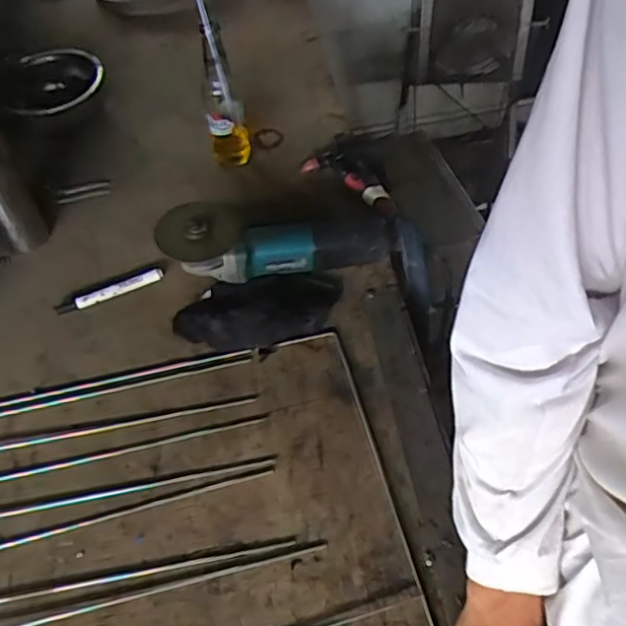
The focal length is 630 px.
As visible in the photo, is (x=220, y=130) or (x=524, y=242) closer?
(x=524, y=242)

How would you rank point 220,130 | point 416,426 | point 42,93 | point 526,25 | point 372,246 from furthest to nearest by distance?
point 526,25, point 42,93, point 220,130, point 372,246, point 416,426

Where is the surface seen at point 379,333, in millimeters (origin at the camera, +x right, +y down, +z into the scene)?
(82, 26, 783)

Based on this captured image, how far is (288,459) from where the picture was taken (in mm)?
677

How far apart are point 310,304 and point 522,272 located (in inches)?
17.76

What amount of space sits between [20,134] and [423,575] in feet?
3.04

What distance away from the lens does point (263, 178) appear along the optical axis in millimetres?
1002

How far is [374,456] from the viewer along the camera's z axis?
680mm

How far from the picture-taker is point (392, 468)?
0.67 metres

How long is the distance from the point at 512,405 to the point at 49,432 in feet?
1.73

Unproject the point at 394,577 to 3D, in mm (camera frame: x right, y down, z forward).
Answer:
(77, 250, 600)

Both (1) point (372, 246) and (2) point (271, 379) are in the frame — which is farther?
(1) point (372, 246)

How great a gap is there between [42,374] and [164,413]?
168 mm

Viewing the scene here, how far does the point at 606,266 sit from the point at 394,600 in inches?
15.15

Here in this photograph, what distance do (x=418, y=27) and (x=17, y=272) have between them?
138.9 centimetres

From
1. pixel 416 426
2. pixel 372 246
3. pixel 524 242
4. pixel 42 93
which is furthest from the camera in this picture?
pixel 42 93

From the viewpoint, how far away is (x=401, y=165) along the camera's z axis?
1081 mm

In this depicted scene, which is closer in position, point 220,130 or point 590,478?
point 590,478

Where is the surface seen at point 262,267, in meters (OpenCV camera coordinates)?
(-0.064, -0.058, 0.803)

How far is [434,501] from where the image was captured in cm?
64.6

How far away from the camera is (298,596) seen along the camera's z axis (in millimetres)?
593

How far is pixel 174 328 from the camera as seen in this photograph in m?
0.78

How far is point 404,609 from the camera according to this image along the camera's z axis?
0.58 m
